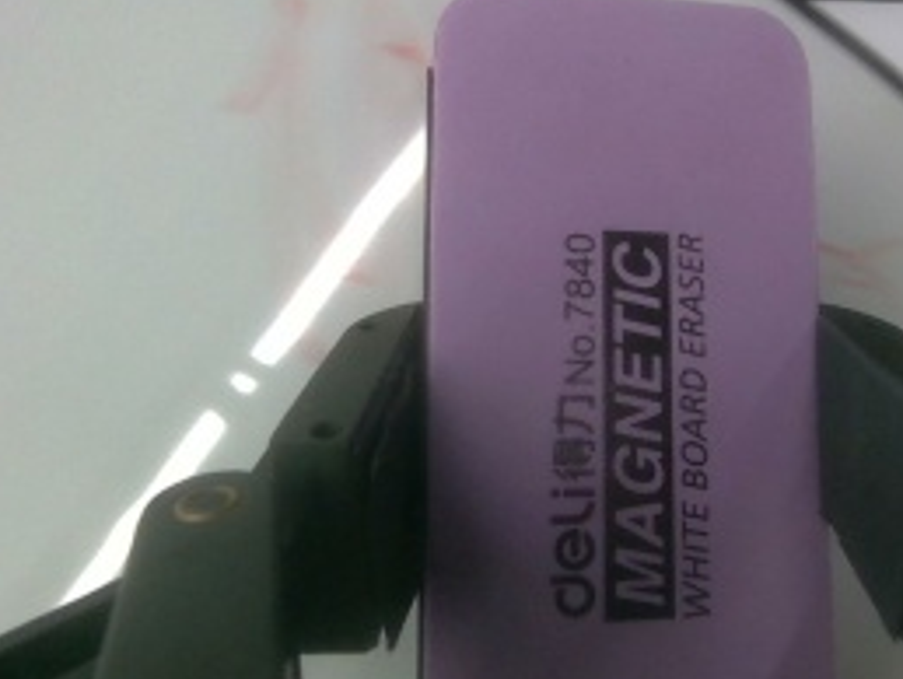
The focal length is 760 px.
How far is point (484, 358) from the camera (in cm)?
8.7
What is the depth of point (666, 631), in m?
0.086
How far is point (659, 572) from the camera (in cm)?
8.7
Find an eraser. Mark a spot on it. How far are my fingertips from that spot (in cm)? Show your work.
Where the fingertips would meet: at (607, 366), depth ≈ 11.4 cm
Eraser: at (628, 575), depth ≈ 8.7 cm
Ahead = object depth - fingertip depth = 8.7 - 11.4 = -2.7 cm
Right of the fingertips ≈ 0.0 cm
Down from the fingertips ≈ 2.2 cm
Straight-line distance = √(ahead² + right² + down²) = √((-2.7)² + 0.0² + 2.2²) = 3.5 cm
